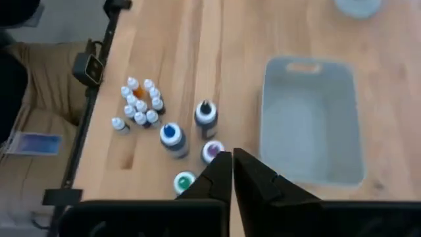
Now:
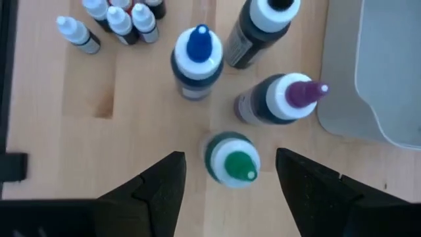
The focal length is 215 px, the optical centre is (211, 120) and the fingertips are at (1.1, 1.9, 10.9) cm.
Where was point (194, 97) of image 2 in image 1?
[176, 155]
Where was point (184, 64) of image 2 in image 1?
[164, 138]
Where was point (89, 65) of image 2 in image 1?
[122, 141]
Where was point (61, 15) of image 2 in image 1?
[113, 116]
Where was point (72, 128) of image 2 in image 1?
[108, 175]
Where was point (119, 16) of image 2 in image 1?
[140, 116]
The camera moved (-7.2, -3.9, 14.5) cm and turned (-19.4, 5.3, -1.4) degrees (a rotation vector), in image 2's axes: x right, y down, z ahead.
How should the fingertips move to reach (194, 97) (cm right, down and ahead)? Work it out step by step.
Match in image 1: (176, 155)
Lens distortion: small
Corrected for the turn = (176, 155) rotated by (19.4, -5.3, 1.4) degrees = (155, 80)
Disparity in x = 155 - 194 = -39 px
Pixels from centre = 155 - 211 = -56 px
Depth = (focal length · move right - pixels from centre · move ahead) / disparity = (215 · (-7.2) - (-56) · 14.5) / (-39) = (-1548 - (-812)) / (-39) = -736 / (-39) = 18.9 cm
Right of the camera = (x - centre x) · depth / focal length = (194 - 211) · 18.9 / 215 = -1.5 cm
Down from the camera = (y - centre y) · depth / focal length = (97 - 120) · 18.9 / 215 = -2.0 cm
Offset = (right, down, depth) - fingertips = (-1.5, -2.0, 18.9) - (1.1, 1.9, 10.9) = (-2.6, -3.9, 8.0) cm
Between the fingers? no
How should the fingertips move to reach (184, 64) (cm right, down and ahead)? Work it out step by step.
Match in image 1: (164, 138)
Lens distortion: small
Corrected for the turn = (164, 138) rotated by (19.4, -5.3, 1.4) degrees = (141, 62)
Disparity in x = 141 - 184 = -43 px
Pixels from centre = 141 - 211 = -70 px
Depth = (focal length · move right - pixels from centre · move ahead) / disparity = (215 · (-7.2) - (-70) · 14.5) / (-43) = (-1548 - (-1015)) / (-43) = -533 / (-43) = 12.4 cm
Right of the camera = (x - centre x) · depth / focal length = (184 - 211) · 12.4 / 215 = -1.6 cm
Down from the camera = (y - centre y) · depth / focal length = (64 - 120) · 12.4 / 215 = -3.2 cm
Offset = (right, down, depth) - fingertips = (-1.6, -3.2, 12.4) - (1.1, 1.9, 10.9) = (-2.7, -5.1, 1.5) cm
Between the fingers? no
